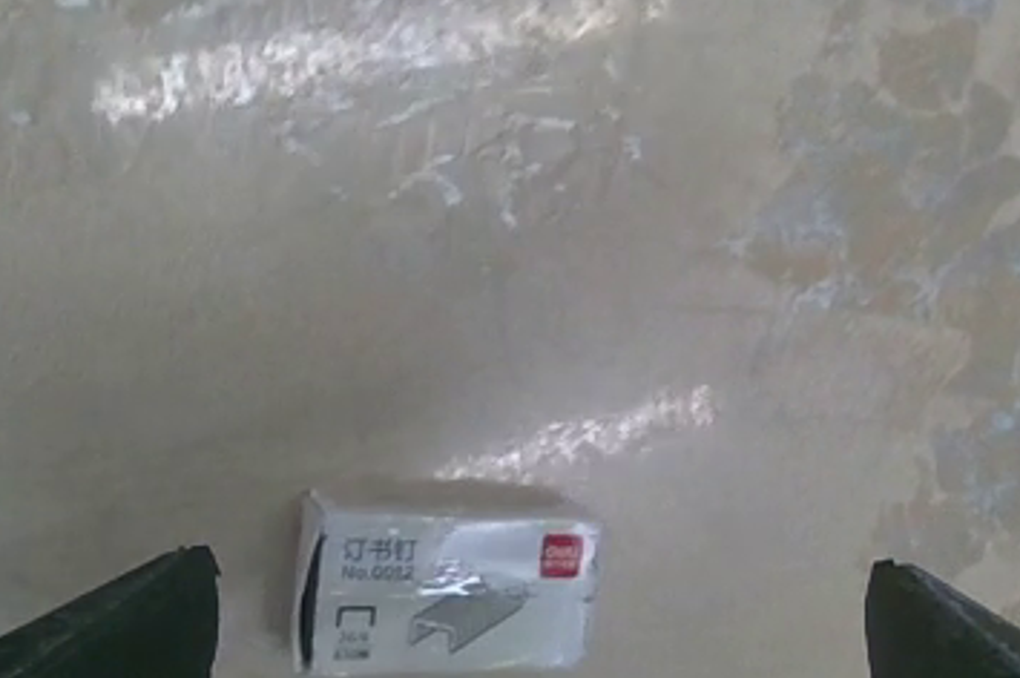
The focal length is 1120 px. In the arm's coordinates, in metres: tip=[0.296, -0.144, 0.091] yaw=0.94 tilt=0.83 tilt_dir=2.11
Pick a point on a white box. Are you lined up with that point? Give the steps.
White box: at (420, 573)
Going straight down, the gripper lands at: (410, 493)
Gap right in the image ≈ 0.000 m
Gap up in the image ≈ -0.014 m
Image right, in the arm's axes = (cos(yaw), sin(yaw)) = (cos(0.94), sin(0.94)) = (0.590, 0.808)
Image up, in the arm's axes = (-sin(yaw), cos(yaw)) = (-0.808, 0.590)
Move = gap right × image right + gap up × image up = 0.000 × (0.590, 0.808) + (-0.014) × (-0.808, 0.590) = (0.011, -0.008) m
Goal = tip + move = (0.296, -0.144) + (0.011, -0.008) = (0.307, -0.152) m
Distance to move = √(0.011² + (-0.008)²) = 0.014 m
Lined up (within 0.02 m)? 0.014 < 0.02, so yes
